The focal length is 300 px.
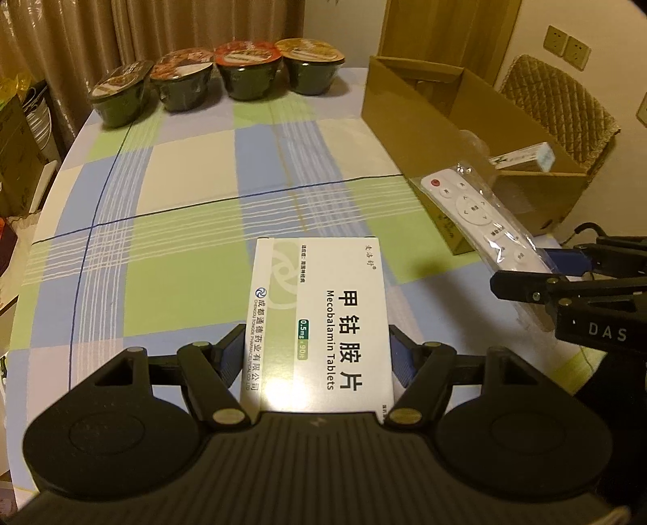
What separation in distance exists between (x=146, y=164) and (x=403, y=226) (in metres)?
0.40

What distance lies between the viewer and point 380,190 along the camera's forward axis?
408mm

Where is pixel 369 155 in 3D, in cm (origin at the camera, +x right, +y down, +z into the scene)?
(8.1, -16.3, 45.5)

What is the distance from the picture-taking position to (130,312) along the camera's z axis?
0.27 metres

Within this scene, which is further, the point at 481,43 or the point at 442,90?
the point at 481,43

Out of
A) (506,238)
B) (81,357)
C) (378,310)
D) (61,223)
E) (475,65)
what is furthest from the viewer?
(475,65)

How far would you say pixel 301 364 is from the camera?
130 millimetres

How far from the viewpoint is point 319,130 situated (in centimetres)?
48.8

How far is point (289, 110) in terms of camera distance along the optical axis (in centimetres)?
52.5

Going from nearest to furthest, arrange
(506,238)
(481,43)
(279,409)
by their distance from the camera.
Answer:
(279,409) < (506,238) < (481,43)

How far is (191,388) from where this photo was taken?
71 mm

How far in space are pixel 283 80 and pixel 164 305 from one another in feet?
1.87

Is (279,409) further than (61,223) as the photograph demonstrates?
No

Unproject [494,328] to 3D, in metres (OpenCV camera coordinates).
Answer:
(0.197, 0.078, 0.290)

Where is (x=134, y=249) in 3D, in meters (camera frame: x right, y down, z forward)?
(-0.224, -0.011, 0.318)

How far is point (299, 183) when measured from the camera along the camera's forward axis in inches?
15.83

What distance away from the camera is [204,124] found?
483 mm

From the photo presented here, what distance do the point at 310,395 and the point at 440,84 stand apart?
59.3cm

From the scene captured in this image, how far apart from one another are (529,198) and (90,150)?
2.339 feet

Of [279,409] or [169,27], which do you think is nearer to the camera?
[279,409]

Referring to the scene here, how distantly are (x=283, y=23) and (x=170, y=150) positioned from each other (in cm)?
123.9

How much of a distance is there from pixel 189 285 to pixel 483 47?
1.07 meters

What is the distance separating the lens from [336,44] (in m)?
0.91
